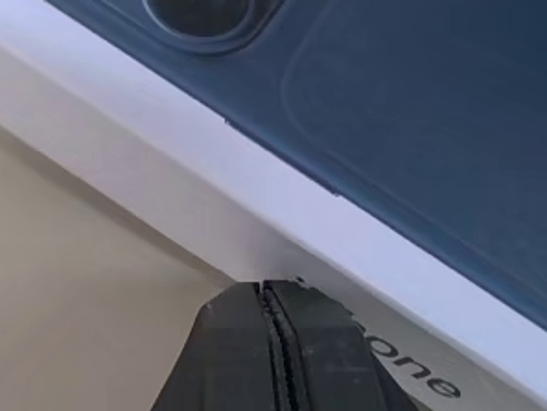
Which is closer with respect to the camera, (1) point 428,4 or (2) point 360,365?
(2) point 360,365

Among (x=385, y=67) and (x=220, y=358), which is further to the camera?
(x=385, y=67)

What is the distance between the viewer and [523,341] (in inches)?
3.52

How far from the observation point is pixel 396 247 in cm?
9.0

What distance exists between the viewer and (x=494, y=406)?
0.095 m

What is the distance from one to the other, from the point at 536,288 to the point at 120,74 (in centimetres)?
5.8

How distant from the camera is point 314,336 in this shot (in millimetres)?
76

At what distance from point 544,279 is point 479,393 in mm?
16

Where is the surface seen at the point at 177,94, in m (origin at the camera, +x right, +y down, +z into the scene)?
(-0.012, -0.013, 0.089)

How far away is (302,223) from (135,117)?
0.078 ft

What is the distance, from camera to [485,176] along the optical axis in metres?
0.097

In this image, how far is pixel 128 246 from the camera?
11.1 cm

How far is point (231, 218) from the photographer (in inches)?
3.58

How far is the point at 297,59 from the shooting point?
0.096 meters

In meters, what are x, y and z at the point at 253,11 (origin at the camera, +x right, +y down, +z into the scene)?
(-0.003, -0.025, 0.097)

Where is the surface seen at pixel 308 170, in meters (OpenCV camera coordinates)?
(0.004, -0.004, 0.090)

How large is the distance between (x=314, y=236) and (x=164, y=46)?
0.030 meters

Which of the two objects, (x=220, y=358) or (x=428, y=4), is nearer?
(x=220, y=358)

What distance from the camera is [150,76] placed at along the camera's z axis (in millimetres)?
89

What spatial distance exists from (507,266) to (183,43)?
0.049 m

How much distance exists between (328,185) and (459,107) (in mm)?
23
